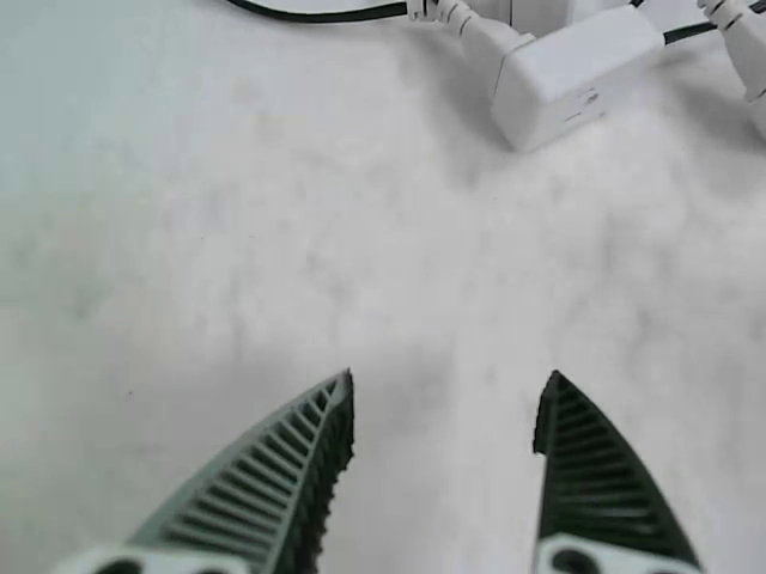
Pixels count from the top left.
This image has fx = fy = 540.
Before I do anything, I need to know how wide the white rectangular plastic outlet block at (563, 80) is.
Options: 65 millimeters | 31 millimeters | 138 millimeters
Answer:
31 millimeters
